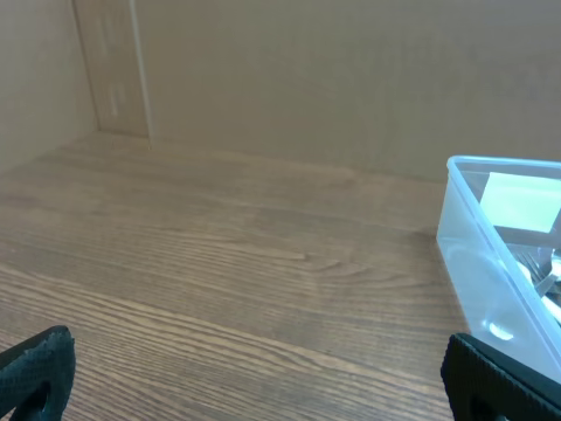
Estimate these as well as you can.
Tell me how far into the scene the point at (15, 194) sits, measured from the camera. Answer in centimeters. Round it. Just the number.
50
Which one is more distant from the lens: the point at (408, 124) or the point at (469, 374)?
point at (408, 124)
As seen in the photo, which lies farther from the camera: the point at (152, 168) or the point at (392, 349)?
point at (152, 168)
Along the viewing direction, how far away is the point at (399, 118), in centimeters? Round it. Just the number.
57
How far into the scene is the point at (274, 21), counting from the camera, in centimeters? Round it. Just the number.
54
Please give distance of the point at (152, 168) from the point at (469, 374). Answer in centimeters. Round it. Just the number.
57
